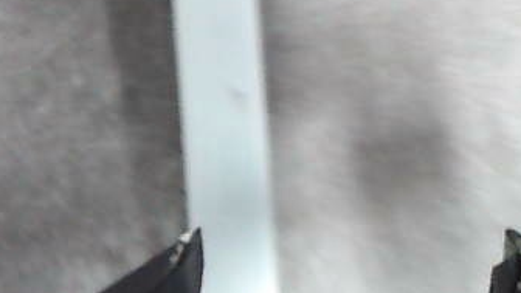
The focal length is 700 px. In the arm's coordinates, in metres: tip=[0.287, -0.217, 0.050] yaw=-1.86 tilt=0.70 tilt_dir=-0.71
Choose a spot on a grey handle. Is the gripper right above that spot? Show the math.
Grey handle: at (219, 50)
Where the gripper would land: (298, 268)
Offset right in the image ≈ -0.022 m
Offset up in the image ≈ 0.051 m
Image right, in the arm's axes = (cos(yaw), sin(yaw)) = (cos(-1.86), sin(-1.86)) = (-0.285, -0.958)
Image up, in the arm's axes = (-sin(yaw), cos(yaw)) = (0.958, -0.285)
Move = offset right * image right + offset up * image up = -0.022 * (-0.285, -0.958) + 0.051 * (0.958, -0.285) = (0.055, 0.007) m
Target = tip + move = (0.287, -0.217) + (0.055, 0.007) = (0.342, -0.210) m
Distance to move = sqrt(0.055^2 + 0.007^2) = 0.055 m
Lined up (within 0.02 m)? 0.055 >= 0.02, so no
